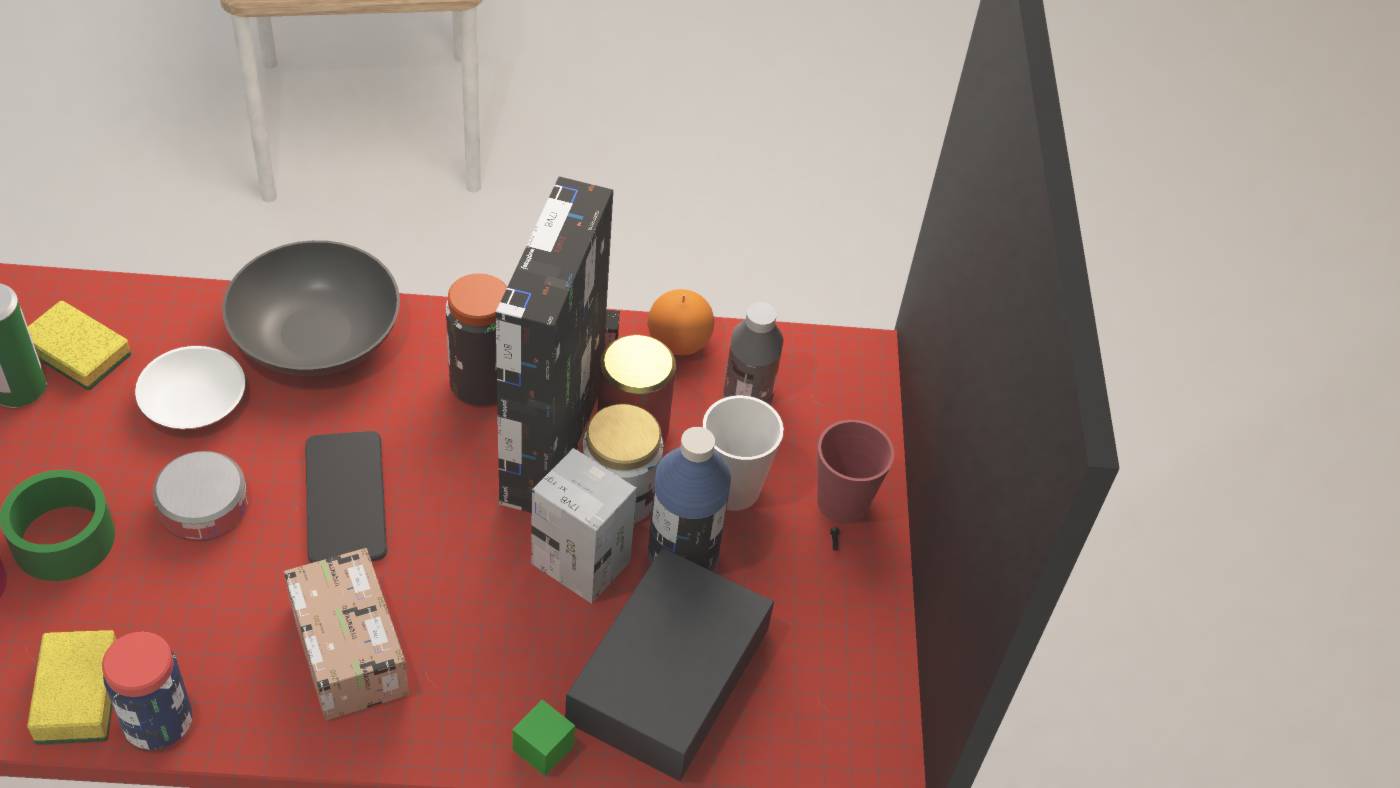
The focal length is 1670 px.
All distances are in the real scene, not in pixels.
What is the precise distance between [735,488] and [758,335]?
158mm

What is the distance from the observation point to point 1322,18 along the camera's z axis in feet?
12.287

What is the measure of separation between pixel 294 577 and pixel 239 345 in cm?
29.5

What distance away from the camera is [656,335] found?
1.753 meters

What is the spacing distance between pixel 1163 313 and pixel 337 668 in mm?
2090

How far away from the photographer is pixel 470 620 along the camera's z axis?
5.121ft

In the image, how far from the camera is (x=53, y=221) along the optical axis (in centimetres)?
304.5

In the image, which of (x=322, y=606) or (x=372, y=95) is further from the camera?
(x=372, y=95)

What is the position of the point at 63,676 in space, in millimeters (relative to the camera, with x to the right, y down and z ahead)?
(-554, 246, 1455)

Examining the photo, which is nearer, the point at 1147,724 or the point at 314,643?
the point at 314,643

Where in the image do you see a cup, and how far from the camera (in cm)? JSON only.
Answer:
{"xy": [851, 459], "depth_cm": 167.1}

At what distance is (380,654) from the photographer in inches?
57.55

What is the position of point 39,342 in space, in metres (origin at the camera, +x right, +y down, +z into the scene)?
(-0.669, -0.052, 1.694)

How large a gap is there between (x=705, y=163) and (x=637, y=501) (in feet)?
5.790

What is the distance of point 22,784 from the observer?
236.6 cm

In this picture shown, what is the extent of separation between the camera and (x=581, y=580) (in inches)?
61.60

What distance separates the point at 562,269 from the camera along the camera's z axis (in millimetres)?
1461

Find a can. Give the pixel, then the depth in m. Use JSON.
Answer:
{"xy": [638, 377], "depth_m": 1.619}

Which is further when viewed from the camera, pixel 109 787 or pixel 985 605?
pixel 109 787
